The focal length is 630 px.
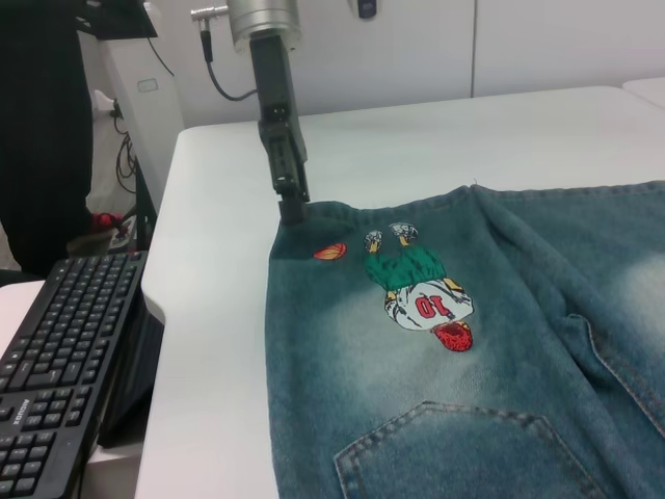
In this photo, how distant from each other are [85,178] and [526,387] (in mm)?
1873

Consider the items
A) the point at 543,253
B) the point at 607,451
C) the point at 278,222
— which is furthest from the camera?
the point at 278,222

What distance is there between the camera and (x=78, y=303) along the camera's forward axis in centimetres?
89.9

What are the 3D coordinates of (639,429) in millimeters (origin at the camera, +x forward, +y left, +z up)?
(332, -157, -93)

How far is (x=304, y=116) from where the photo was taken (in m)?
0.841

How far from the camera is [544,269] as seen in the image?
453mm

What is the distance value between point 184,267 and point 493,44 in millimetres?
513

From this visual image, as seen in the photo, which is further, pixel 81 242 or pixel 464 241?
pixel 81 242

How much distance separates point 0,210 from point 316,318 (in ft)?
5.136

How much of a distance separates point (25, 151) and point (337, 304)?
157.4cm

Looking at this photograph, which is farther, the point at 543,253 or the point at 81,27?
the point at 81,27

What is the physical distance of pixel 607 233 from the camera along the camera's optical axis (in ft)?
1.655

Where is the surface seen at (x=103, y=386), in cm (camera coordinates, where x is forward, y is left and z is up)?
(75.8, 28.2, -16.1)

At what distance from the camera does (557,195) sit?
1.874 ft

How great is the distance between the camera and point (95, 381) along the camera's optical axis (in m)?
0.764

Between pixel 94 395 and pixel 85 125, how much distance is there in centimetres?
138.5

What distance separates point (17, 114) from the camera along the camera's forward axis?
5.522 feet

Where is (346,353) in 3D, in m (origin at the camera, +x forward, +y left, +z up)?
(0.413, -0.005, -0.067)

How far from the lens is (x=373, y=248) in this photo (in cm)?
52.6

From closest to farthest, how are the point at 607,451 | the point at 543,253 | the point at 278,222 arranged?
the point at 607,451 → the point at 543,253 → the point at 278,222

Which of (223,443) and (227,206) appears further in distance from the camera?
(227,206)

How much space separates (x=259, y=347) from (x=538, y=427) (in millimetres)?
186

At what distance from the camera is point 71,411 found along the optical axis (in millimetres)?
713
